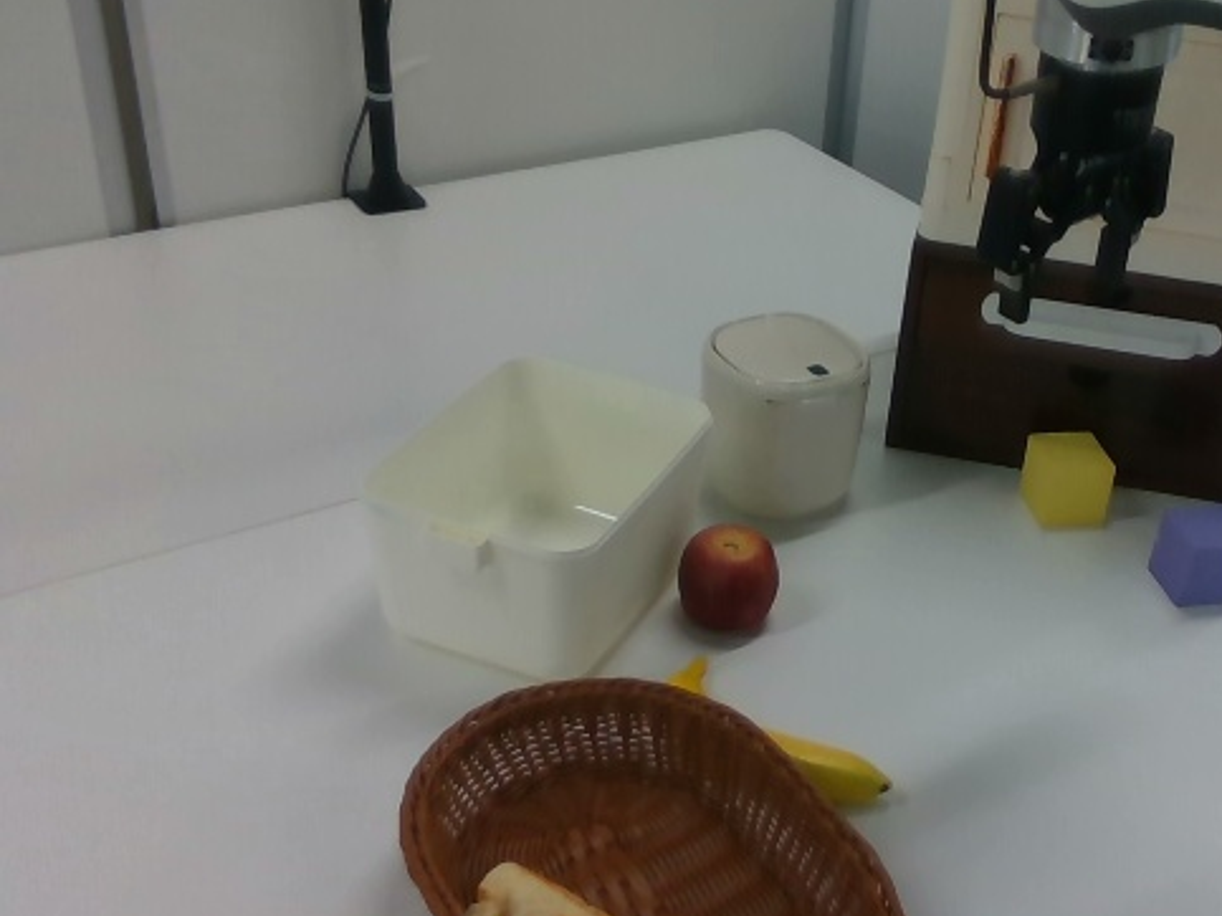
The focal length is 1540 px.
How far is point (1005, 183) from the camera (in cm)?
92.9
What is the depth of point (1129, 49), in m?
0.88
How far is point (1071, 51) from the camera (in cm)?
88.7
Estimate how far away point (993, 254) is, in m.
0.95
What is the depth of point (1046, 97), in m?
0.92
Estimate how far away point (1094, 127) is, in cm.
91.2
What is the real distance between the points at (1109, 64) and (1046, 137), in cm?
6.4
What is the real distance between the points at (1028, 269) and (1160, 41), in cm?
15.6
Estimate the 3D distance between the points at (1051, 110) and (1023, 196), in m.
0.05
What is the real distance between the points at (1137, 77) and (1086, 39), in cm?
5.0
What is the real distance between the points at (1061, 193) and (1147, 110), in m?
0.07
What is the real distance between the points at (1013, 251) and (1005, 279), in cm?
3.6
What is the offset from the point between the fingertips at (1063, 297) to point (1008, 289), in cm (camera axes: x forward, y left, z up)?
-4.4, 4.2, -0.1
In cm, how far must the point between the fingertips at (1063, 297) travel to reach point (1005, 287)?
6.1
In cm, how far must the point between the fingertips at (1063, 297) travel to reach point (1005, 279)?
6.3
